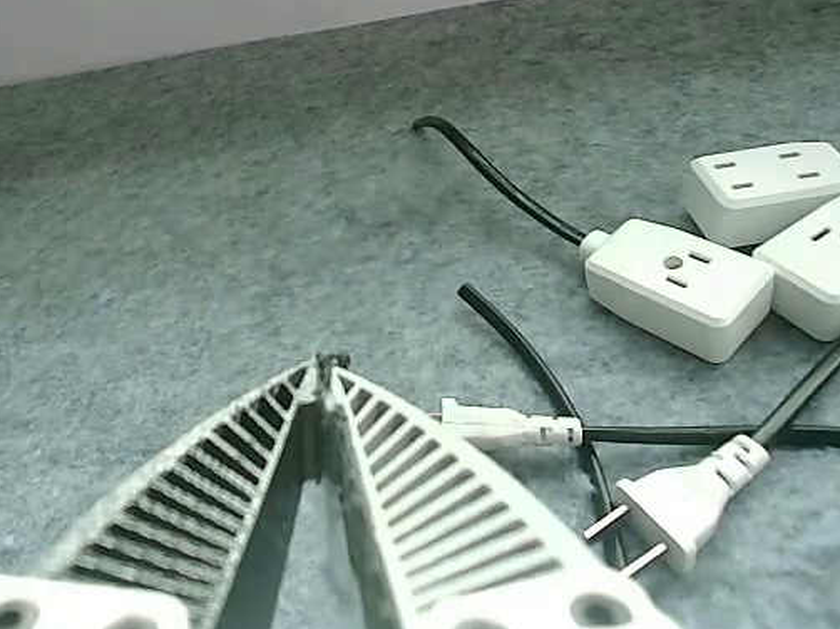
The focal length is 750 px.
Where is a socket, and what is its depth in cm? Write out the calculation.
Location: (675, 288)
Edges: (653, 333), (691, 235)
Size in pixels = sqrt((691 - 653)^2 + (333 - 235)^2) = 105 px
Real size ≈ 3.3 cm
Distance from the camera = focal length * real size / size in pixels = 750 * 3.3 / 105 = 23.6 cm
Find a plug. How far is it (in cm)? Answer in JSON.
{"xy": [675, 506], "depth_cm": 18.6}
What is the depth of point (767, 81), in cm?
31.6
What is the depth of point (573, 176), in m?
0.303
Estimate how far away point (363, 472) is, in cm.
10.5
